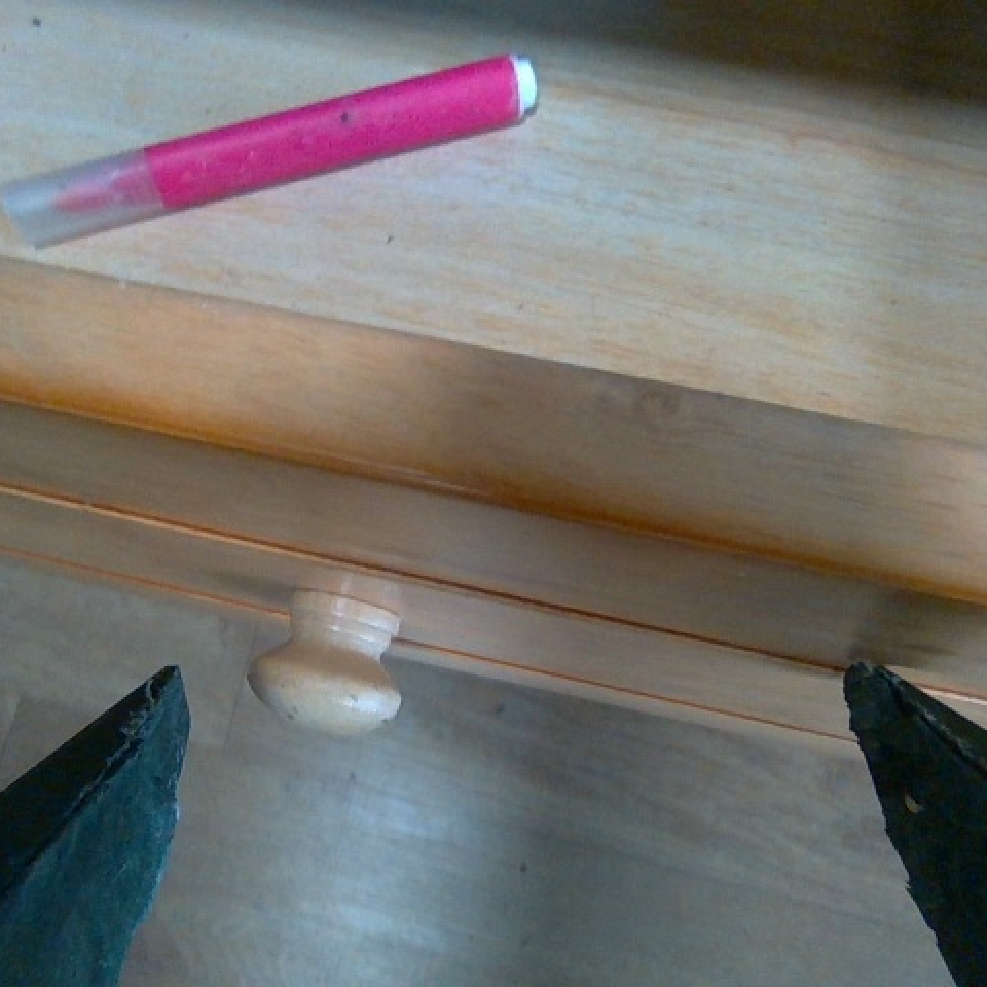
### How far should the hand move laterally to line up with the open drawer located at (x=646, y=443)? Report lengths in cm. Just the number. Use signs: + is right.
1.0

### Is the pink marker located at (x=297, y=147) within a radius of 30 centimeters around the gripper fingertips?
Yep

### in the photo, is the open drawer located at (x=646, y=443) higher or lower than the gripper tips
Higher

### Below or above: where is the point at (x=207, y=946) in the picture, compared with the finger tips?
Below

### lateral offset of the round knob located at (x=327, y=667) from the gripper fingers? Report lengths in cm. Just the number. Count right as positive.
-2.4

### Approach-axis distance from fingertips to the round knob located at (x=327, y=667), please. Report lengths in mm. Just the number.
11

